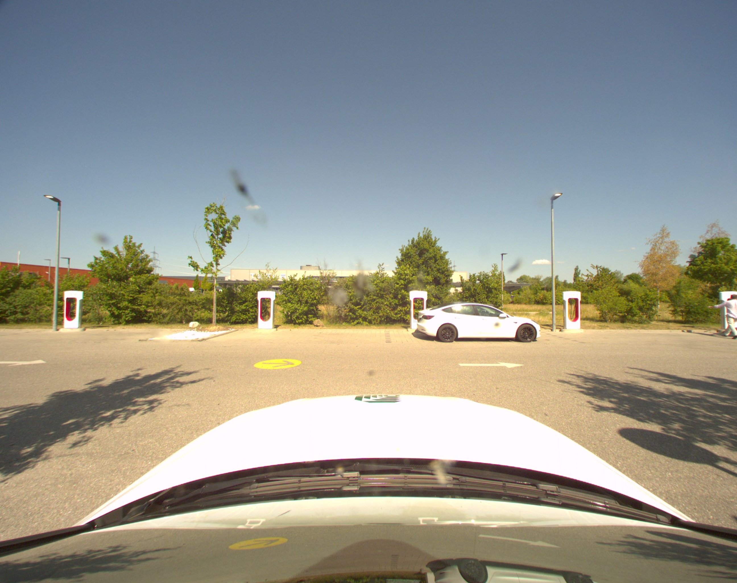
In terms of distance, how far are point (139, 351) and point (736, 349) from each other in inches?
704

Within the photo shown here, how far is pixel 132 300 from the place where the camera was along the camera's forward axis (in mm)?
15442

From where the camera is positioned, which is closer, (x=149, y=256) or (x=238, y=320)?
(x=238, y=320)

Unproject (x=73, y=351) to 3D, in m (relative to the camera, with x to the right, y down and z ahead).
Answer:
(-8.78, 1.77, 8.06)

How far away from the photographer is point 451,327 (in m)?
10.1

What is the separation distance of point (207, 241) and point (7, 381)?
9.29 meters

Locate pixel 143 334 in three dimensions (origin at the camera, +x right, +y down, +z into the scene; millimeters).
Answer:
(-9974, 1885, 11949)

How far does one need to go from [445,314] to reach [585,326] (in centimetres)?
828

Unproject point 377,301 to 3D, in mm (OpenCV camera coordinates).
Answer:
(184, 583, 14713)

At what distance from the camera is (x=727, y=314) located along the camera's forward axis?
11149 mm

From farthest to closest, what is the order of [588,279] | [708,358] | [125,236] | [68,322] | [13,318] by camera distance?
[588,279] → [125,236] → [13,318] → [68,322] → [708,358]

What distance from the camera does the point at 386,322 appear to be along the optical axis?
15.5 meters

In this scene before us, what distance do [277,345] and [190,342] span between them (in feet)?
11.0

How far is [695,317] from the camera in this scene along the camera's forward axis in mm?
14497

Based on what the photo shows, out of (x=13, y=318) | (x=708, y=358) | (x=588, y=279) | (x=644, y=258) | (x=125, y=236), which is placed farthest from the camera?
(x=588, y=279)

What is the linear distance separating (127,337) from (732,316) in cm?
2421

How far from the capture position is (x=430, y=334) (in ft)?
33.4

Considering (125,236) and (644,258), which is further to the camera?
(644,258)

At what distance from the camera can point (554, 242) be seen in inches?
496

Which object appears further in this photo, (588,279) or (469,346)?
(588,279)

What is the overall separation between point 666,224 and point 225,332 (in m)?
45.1

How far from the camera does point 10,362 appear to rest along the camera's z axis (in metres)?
6.44

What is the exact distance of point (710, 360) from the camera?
675 cm
